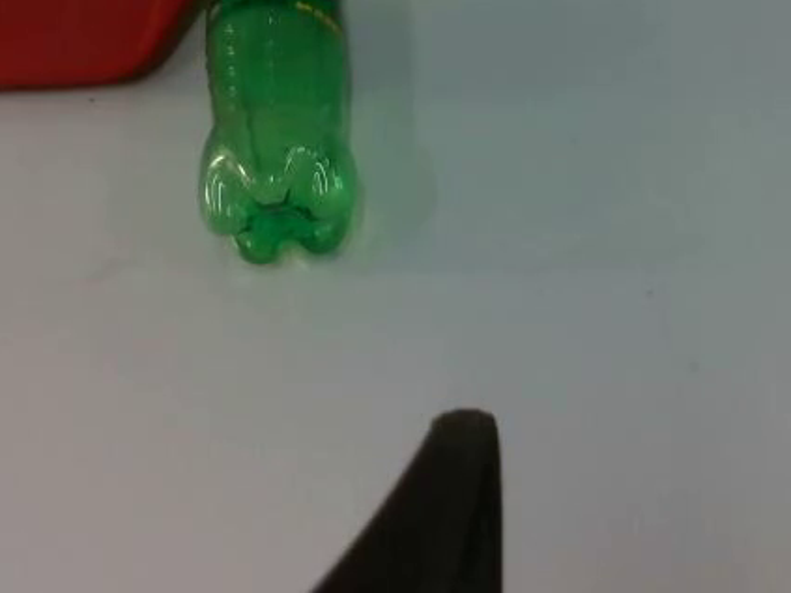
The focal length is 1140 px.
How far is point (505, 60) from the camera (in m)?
0.55
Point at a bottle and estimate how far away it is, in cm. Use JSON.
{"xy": [279, 171], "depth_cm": 44.7}
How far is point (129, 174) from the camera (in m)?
0.51
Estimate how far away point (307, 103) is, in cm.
46.9
